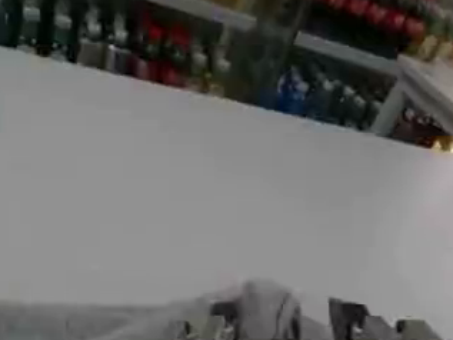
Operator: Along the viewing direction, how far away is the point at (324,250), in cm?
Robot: Estimated at 39.7 centimeters.
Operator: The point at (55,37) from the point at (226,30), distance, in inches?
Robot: ~19.6 inches
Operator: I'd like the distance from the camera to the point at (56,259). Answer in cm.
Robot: Somewhere near 29.7 centimeters.
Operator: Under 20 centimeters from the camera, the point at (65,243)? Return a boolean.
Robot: false
